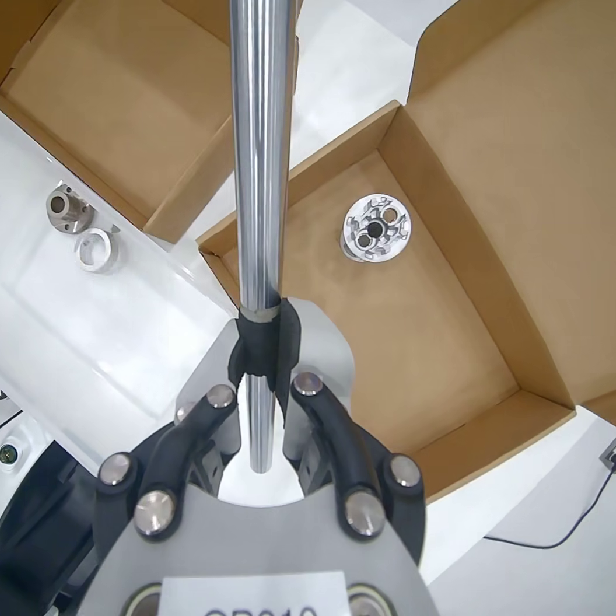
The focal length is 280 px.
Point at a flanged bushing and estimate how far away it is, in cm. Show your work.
Position in the image: (67, 210)
Endpoints: (54, 228), (80, 198)
Apparent span = √((80 - 54)² + (228 - 198)²) = 40 px
Real span ≈ 4.5 cm
Distance from the camera = focal length · real span / apparent span = 280 · 4.5 / 40 = 31.5 cm
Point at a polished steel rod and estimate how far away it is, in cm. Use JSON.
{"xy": [256, 174], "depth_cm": 8.2}
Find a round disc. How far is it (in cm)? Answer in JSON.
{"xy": [377, 230], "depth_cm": 24.1}
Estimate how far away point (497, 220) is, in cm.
21.5
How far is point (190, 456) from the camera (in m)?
0.07
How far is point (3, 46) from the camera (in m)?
0.28
